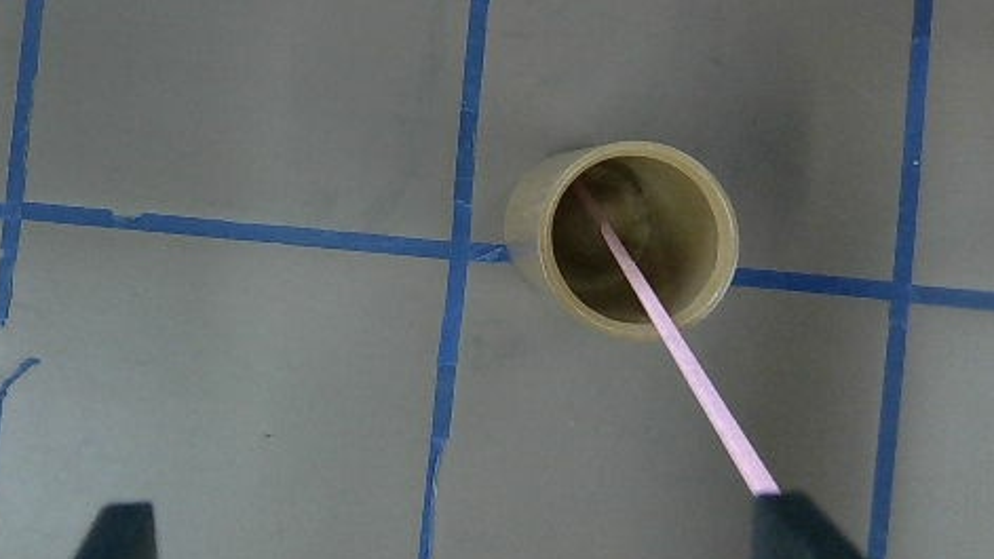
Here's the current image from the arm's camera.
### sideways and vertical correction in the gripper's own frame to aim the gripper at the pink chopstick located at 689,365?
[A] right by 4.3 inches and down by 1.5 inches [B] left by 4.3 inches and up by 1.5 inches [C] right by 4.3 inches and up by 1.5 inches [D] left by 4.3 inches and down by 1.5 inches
[A] right by 4.3 inches and down by 1.5 inches

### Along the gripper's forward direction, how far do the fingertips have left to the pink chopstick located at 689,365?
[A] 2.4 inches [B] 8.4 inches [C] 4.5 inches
[B] 8.4 inches

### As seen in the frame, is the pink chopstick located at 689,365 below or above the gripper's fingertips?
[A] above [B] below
[A] above

